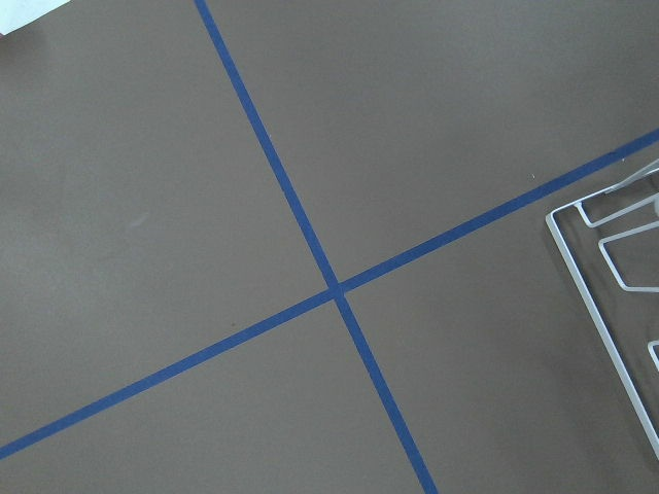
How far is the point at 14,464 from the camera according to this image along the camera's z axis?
17.35 inches

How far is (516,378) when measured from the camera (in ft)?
1.312

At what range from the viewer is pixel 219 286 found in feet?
1.453

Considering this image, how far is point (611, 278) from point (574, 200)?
0.073 meters

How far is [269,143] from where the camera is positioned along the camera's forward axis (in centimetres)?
45.9

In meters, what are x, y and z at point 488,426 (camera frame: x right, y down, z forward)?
(0.132, 0.148, 0.397)

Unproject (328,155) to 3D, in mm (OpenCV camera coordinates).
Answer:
(0, -88, 450)

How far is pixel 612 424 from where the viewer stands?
1.265 feet

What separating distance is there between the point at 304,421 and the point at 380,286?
135 millimetres

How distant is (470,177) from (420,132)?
6.2 cm

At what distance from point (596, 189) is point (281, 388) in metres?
0.326

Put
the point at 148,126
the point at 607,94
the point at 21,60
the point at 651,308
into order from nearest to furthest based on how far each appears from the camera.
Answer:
1. the point at 651,308
2. the point at 607,94
3. the point at 148,126
4. the point at 21,60

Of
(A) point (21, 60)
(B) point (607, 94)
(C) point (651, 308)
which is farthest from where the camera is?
(A) point (21, 60)

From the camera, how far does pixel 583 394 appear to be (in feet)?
1.285

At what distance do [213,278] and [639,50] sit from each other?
441 mm

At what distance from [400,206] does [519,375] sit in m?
0.176

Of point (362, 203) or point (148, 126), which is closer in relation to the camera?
point (362, 203)

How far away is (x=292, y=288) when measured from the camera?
43.4 centimetres

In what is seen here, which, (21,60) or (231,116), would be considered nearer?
(231,116)

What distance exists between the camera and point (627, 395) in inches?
15.25

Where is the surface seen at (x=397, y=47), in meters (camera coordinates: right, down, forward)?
(0.066, -0.193, 0.458)

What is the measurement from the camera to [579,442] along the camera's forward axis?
1.268 ft

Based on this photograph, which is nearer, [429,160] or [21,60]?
[429,160]
